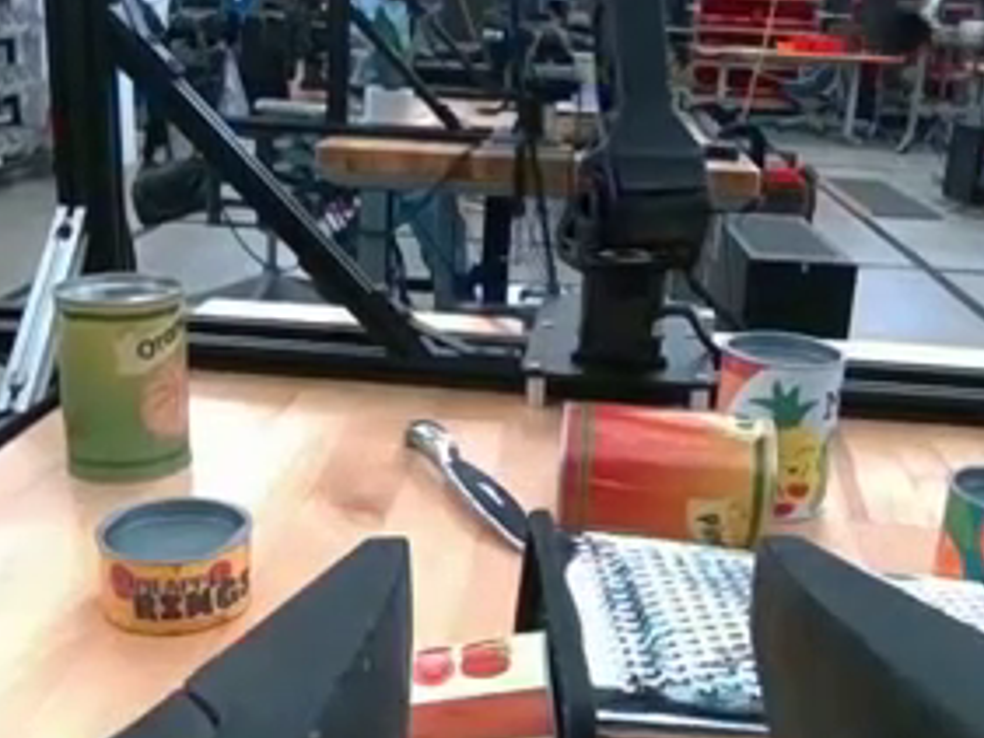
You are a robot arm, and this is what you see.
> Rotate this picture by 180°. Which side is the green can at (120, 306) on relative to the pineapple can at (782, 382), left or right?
right
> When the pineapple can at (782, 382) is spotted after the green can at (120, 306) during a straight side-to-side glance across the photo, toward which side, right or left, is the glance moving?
right
